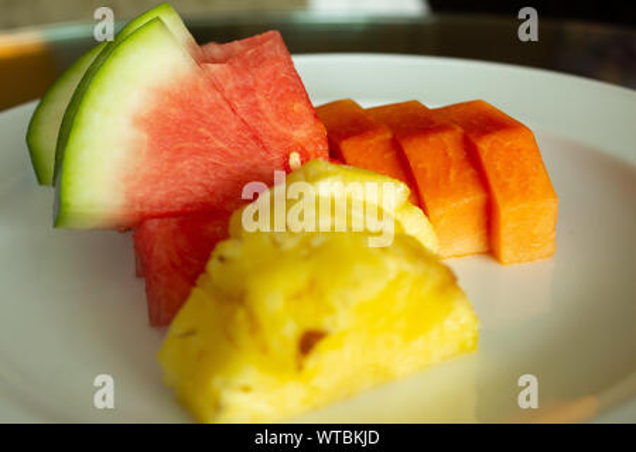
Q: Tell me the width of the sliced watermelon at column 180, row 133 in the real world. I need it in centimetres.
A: 7.7 cm.
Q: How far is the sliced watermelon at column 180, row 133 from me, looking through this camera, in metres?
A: 0.364 m.
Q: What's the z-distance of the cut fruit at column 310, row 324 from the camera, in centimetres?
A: 29.6 cm.
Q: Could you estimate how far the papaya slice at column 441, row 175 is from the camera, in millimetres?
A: 382 mm.
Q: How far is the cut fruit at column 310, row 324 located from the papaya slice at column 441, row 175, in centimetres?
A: 10.4 cm.
